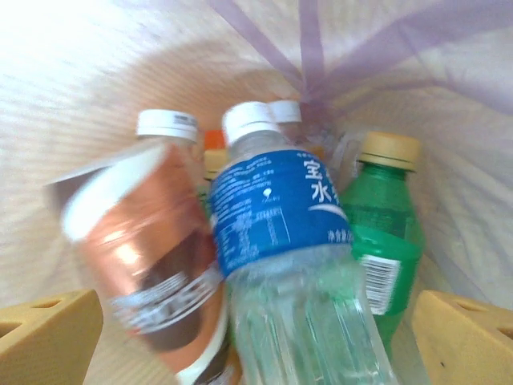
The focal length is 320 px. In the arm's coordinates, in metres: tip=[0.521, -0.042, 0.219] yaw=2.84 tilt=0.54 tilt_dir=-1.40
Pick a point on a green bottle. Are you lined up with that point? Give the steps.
Green bottle: pixel (385, 241)
Spot straight below the gripper: (274, 282)
Error right in the picture ≈ 0.046 m
Error up in the picture ≈ 0.008 m
Picture right, in the arm's axes = (cos(yaw), sin(yaw)) = (cos(2.84), sin(2.84)) = (-0.955, 0.297)
Picture up, in the arm's axes = (-sin(yaw), cos(yaw)) = (-0.297, -0.955)
Move = error right × picture right + error up × picture up = 0.046 × (-0.955, 0.297) + 0.008 × (-0.297, -0.955) = (-0.046, 0.006) m
Target = tip + move = (0.521, -0.042) + (-0.046, 0.006) = (0.475, -0.036) m
Length of the move = √((-0.046)² + 0.006²) = 0.046 m
Lined up (within 0.02 m)? 0.046 ≥ 0.02, so no
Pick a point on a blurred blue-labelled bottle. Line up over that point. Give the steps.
Blurred blue-labelled bottle: pixel (272, 208)
Spot straight below the gripper: (274, 282)
Error right in the picture ≈ -0.002 m
Error up in the picture ≈ 0.028 m
Picture right, in the arm's axes = (cos(yaw), sin(yaw)) = (cos(2.84), sin(2.84)) = (-0.955, 0.297)
Picture up, in the arm's axes = (-sin(yaw), cos(yaw)) = (-0.297, -0.955)
Move = error right × picture right + error up × picture up = -0.002 × (-0.955, 0.297) + 0.028 × (-0.297, -0.955) = (-0.006, -0.027) m
Target = tip + move = (0.521, -0.042) + (-0.006, -0.027) = (0.515, -0.069) m
Length of the move = √((-0.006)² + (-0.027)²) = 0.028 m
Already lined up (within 0.02 m)? 0.028 ≥ 0.02, so no
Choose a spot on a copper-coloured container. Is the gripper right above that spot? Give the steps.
Copper-coloured container: pixel (144, 257)
Spot straight below the gripper: (274, 282)
Error right in the picture ≈ -0.051 m
Error up in the picture ≈ 0.008 m
Picture right, in the arm's axes = (cos(yaw), sin(yaw)) = (cos(2.84), sin(2.84)) = (-0.955, 0.297)
Picture up, in the arm's axes = (-sin(yaw), cos(yaw)) = (-0.297, -0.955)
Move = error right × picture right + error up × picture up = -0.051 × (-0.955, 0.297) + 0.008 × (-0.297, -0.955) = (0.046, -0.023) m
Target = tip + move = (0.521, -0.042) + (0.046, -0.023) = (0.567, -0.065) m
Length of the move = √(0.046² + (-0.023)²) = 0.051 m
Lined up (within 0.02 m)? 0.051 ≥ 0.02, so no
